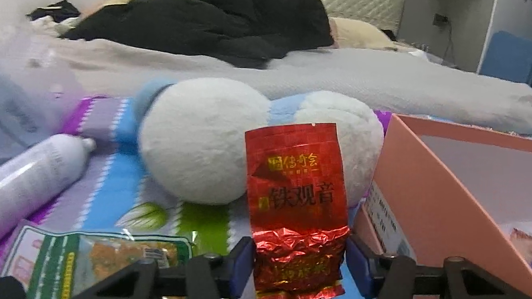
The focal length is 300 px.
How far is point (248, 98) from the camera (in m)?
0.273
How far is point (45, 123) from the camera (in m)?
0.241
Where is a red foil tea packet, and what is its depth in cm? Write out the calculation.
Pixel: (297, 199)
Edges: (250, 218), (347, 211)
Size in the image = √((347 - 250)² + (218 - 211)²) = 97 px
Real size ≈ 4.6 cm
Distance = focal length × real size / size in the image = 300 × 4.6 / 97 = 14.2 cm
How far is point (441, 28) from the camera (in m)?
1.794
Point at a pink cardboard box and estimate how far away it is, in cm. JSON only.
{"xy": [450, 190], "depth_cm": 12.9}
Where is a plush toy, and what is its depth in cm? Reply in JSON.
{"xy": [194, 123], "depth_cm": 24.5}
